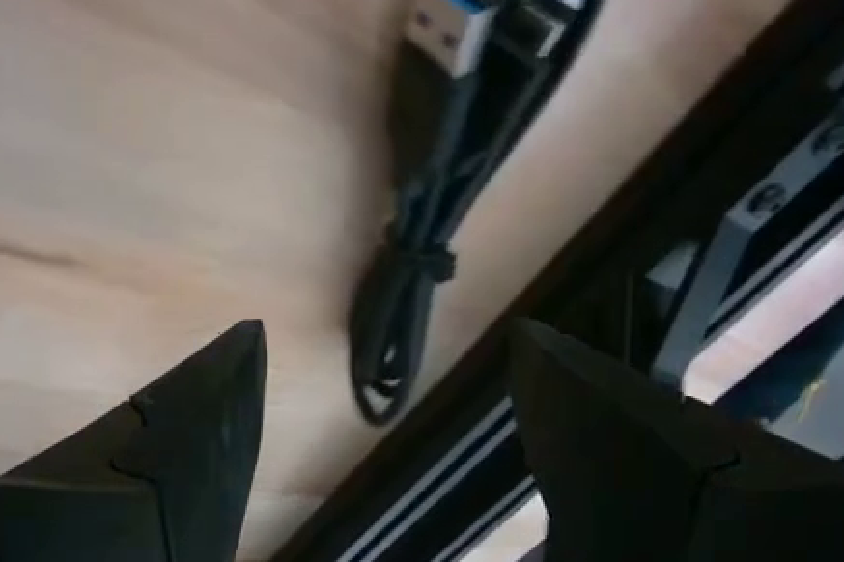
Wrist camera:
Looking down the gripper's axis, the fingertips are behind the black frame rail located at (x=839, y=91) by 5.6 cm.
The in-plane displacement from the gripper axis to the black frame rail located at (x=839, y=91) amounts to 10.7 cm right and 3.8 cm up.
